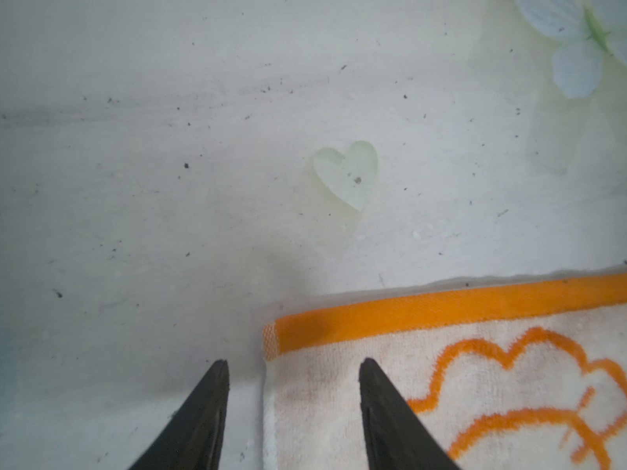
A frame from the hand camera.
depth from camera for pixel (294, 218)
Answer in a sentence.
Pixel (294, 218) has a depth from the camera of 12.5 centimetres.

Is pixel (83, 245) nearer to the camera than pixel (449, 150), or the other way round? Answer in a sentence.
Measured from the camera, the closer of pixel (449, 150) and pixel (83, 245) is pixel (83, 245).

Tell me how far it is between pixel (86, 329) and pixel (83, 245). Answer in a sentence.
From pixel (86, 329) to pixel (83, 245) it is 3.3 centimetres.

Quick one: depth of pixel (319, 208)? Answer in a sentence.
Pixel (319, 208) lies at roughly 12.8 centimetres from the camera.

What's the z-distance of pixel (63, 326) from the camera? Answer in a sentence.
The distance between the lens and pixel (63, 326) is 10.2 centimetres.

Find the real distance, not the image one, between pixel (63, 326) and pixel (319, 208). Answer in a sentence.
The 3D distance between pixel (63, 326) and pixel (319, 208) comes to 11.8 centimetres.

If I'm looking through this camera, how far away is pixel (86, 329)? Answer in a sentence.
From where the picture was taken, pixel (86, 329) is about 10.3 centimetres away.

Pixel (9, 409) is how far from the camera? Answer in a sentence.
The scene depth at pixel (9, 409) is 9.6 centimetres.

